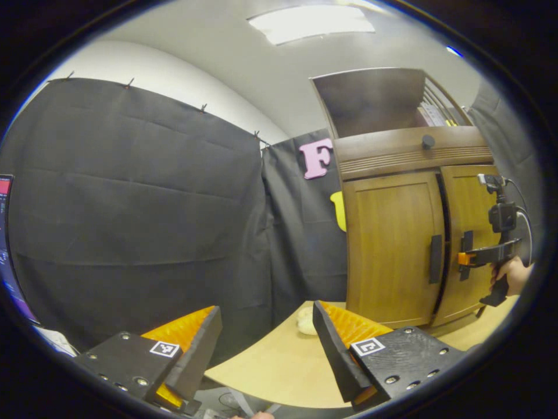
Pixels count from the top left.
1. From the camera, how far is the surface at 165,278?
82.3cm
2. From this vantage point, how far off is the surface at 174,208?
97.0cm
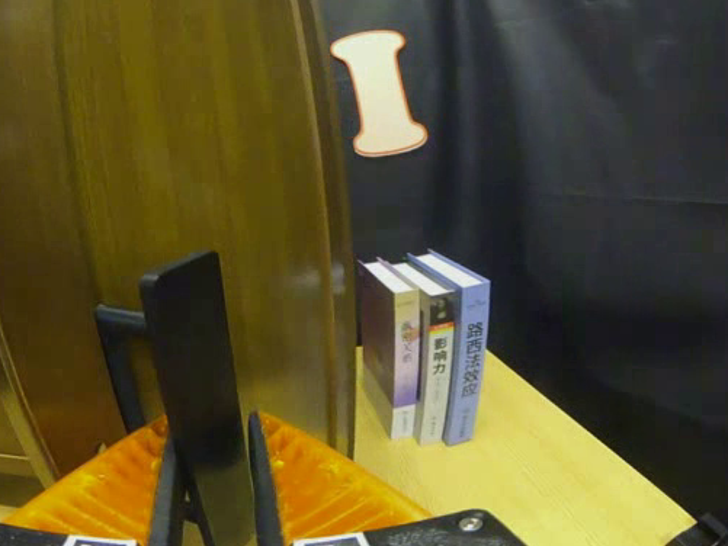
3. From the camera, how far is the surface at 552,73?
14.1cm
4. From this vantage point, how far off is the surface at 548,193?
15.7cm
